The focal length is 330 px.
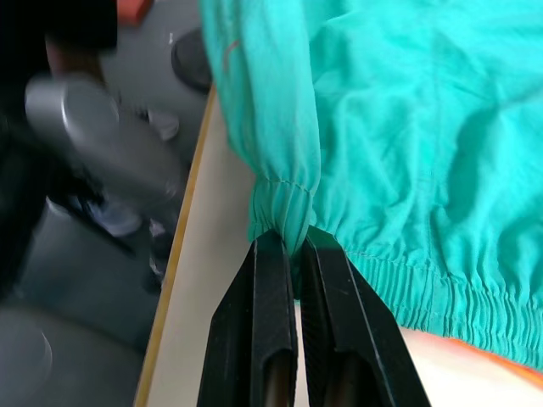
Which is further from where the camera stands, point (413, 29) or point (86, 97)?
point (86, 97)

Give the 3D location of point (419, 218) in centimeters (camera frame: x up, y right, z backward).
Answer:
(-0.7, 5.7, -12.8)

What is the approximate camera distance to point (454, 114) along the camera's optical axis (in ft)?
0.512

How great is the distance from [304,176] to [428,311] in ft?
0.226

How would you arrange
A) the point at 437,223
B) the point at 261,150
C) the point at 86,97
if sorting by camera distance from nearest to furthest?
1. the point at 261,150
2. the point at 437,223
3. the point at 86,97

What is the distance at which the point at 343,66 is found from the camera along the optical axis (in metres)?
0.146

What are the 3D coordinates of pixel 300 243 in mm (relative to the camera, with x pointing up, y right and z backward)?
(-10, 7, -82)

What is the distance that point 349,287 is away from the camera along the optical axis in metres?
0.069

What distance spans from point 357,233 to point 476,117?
95 millimetres

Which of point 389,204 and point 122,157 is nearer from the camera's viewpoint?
point 389,204

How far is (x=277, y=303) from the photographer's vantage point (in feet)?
0.211

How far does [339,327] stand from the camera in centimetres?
6.0

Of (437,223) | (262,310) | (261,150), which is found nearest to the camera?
(262,310)

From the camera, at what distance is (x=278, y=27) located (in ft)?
0.317

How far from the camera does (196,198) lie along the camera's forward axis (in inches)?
5.86

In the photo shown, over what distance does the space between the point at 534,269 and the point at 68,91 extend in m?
0.416

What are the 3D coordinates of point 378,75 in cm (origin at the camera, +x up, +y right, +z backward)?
(5.8, 4.9, -15.0)

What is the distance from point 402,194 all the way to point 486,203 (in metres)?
0.037

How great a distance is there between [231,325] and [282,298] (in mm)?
11

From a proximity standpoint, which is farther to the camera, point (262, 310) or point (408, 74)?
point (408, 74)

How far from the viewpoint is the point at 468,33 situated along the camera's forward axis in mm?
177

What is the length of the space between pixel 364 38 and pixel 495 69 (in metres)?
0.074

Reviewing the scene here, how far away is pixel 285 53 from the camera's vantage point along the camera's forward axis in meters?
0.096
